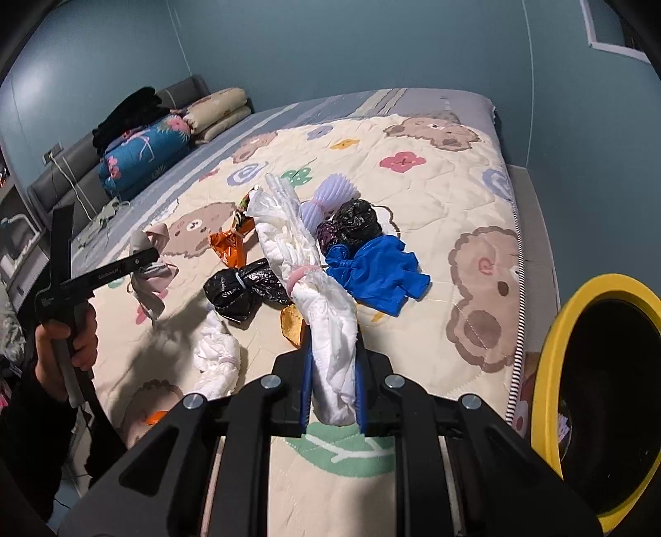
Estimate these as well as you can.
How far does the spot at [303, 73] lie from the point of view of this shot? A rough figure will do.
Roughly 141 cm from the viewpoint.
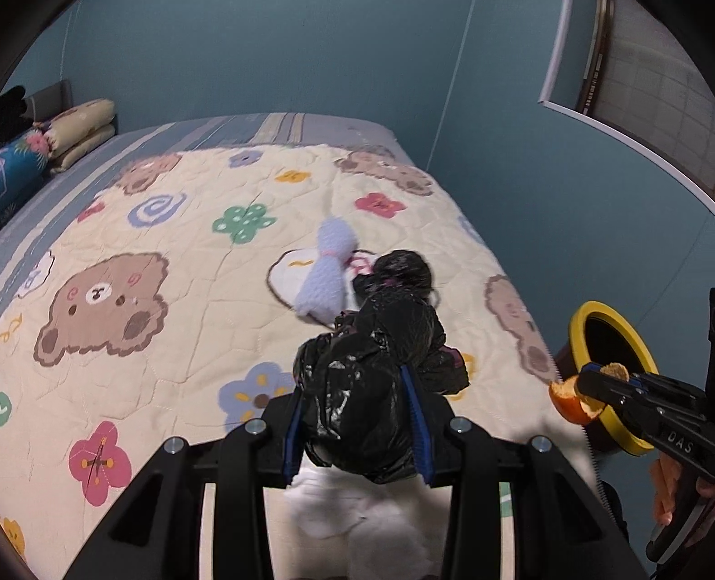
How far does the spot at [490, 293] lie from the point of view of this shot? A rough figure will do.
Roughly 34 cm from the viewpoint.
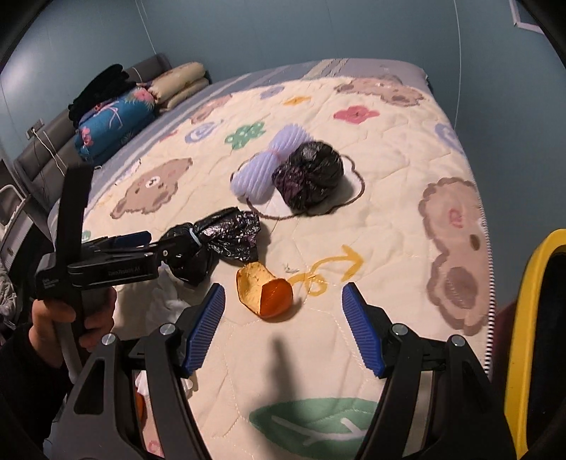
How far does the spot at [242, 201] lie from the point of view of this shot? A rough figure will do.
Roughly 29 cm from the viewpoint.
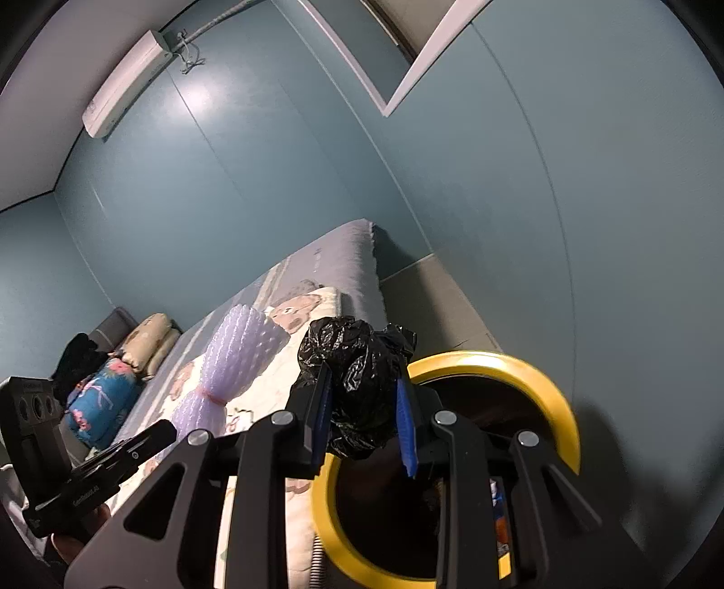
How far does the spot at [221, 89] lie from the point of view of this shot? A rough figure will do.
Roughly 124 cm from the viewpoint.
